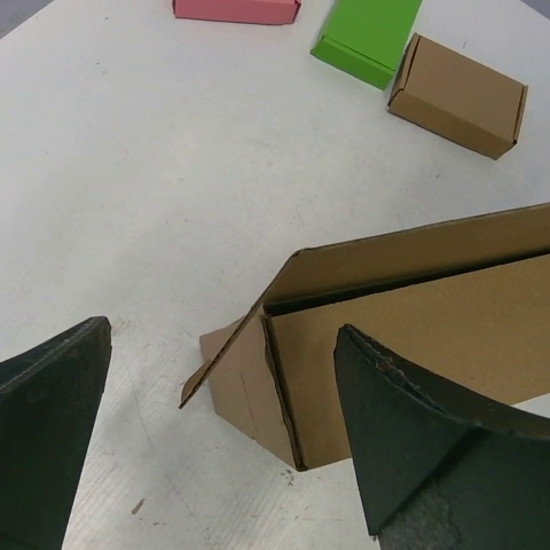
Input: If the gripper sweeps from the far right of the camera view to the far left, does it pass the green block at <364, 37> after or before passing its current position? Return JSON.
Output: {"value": "before"}
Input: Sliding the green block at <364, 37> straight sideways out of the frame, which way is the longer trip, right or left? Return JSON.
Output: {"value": "left"}
